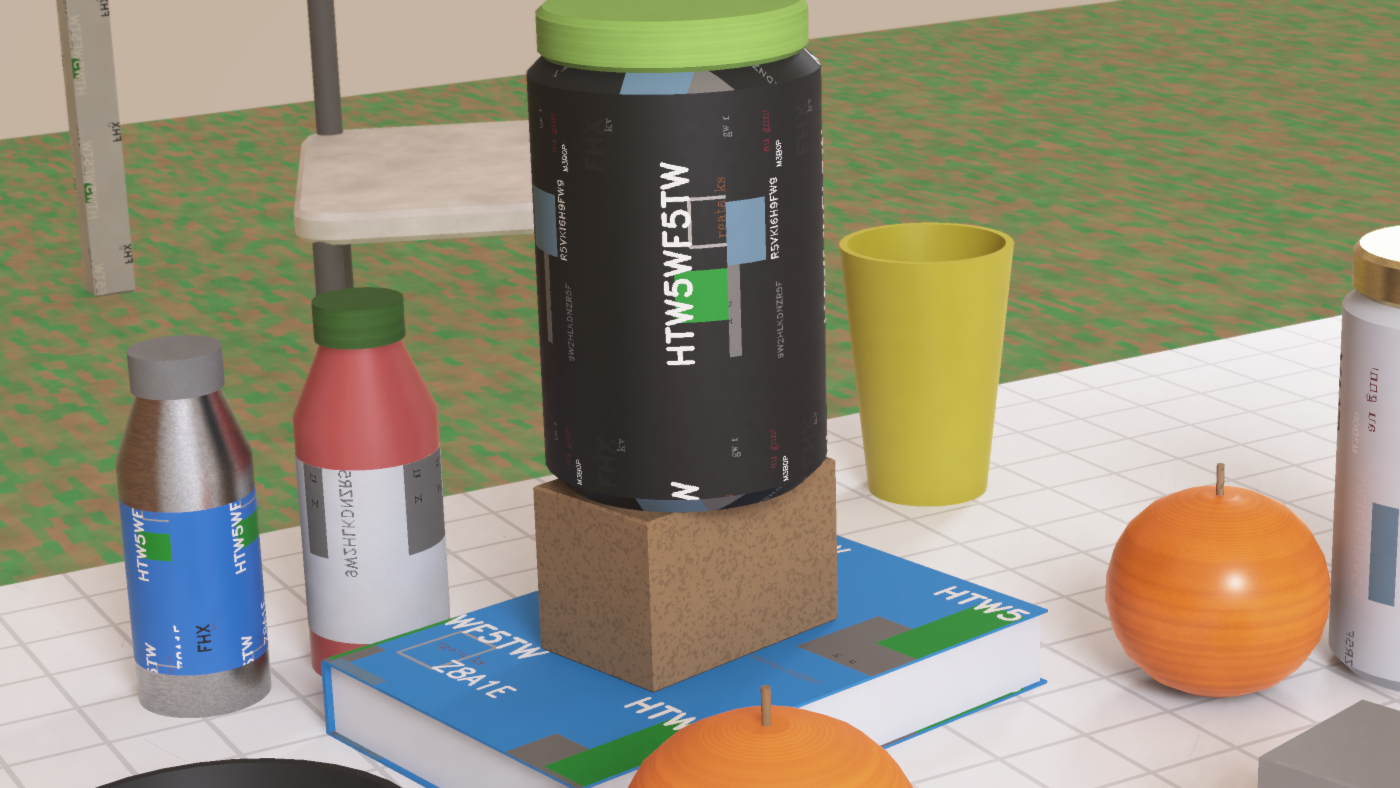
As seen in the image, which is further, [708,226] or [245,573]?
[245,573]

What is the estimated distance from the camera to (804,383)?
0.80 metres

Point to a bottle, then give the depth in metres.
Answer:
(190, 535), 0.849 metres

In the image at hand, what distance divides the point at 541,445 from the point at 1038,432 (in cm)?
218.6

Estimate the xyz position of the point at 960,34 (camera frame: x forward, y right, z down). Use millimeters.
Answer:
(6148, 601, -830)

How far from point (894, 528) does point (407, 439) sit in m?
0.23

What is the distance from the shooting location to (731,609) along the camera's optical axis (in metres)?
0.83

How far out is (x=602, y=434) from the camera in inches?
31.32

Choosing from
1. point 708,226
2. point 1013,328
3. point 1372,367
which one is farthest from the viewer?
point 1013,328

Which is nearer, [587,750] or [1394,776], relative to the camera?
[1394,776]

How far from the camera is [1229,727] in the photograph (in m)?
0.84

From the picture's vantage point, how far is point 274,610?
0.96m

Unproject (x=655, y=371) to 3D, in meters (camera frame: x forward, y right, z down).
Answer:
(0.783, -0.013, -0.007)

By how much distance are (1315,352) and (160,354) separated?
59.7cm

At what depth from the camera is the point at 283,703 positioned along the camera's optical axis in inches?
34.51

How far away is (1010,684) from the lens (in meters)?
0.86

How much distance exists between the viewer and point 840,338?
3712mm

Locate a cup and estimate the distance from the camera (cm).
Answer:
[927, 355], 101.9 cm

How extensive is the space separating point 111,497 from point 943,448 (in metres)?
2.26
